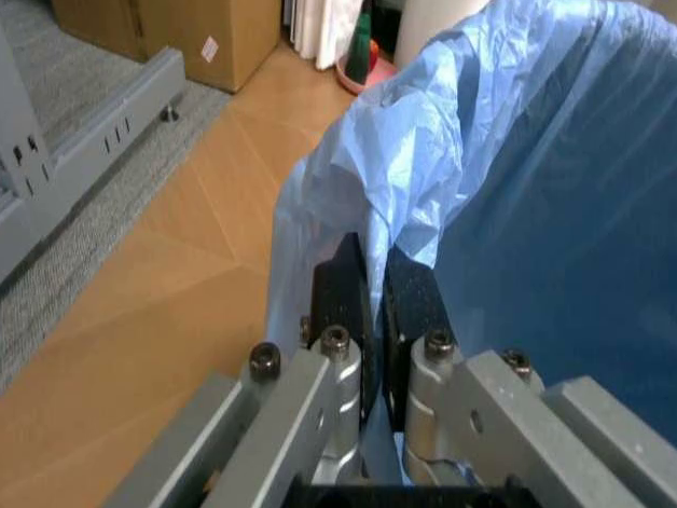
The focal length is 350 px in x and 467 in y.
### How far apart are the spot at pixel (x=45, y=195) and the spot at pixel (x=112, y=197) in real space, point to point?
About 120 mm.

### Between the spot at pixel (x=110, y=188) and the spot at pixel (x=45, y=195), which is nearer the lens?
The spot at pixel (x=45, y=195).

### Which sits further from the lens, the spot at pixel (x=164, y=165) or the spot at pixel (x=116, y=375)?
The spot at pixel (x=164, y=165).

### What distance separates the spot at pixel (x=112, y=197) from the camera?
About 614 mm.

